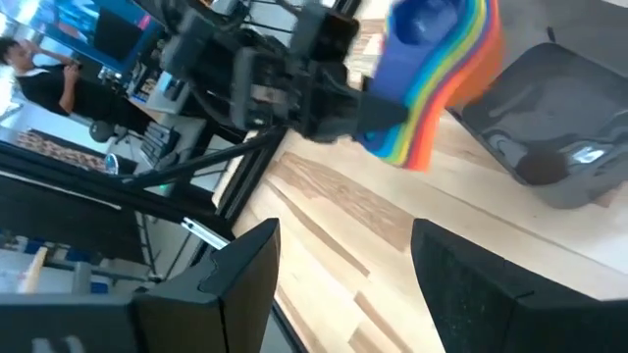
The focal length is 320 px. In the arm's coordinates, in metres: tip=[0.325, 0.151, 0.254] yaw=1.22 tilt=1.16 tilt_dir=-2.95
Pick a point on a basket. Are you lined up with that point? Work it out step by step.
Basket: at (559, 128)
Going straight down, the gripper lands at: (579, 314)
Gap right in the image ≈ 0.043 m (measured parallel to the ground, though from here the point appears left of the landing spot)
Gap up in the image ≈ 0.167 m
Image right, in the arm's axes = (cos(yaw), sin(yaw)) = (cos(1.22), sin(1.22)) = (0.344, 0.939)
Image up, in the arm's axes = (-sin(yaw), cos(yaw)) = (-0.939, 0.344)
Move = gap right * image right + gap up * image up = 0.043 * (0.344, 0.939) + 0.167 * (-0.939, 0.344) = (-0.142, 0.098) m
Goal = tip + move = (0.325, 0.151) + (-0.142, 0.098) = (0.183, 0.249) m
Length of the move = sqrt((-0.142)^2 + 0.098^2) = 0.173 m
Lined up (within 0.02 m)? 0.173 >= 0.02, so no
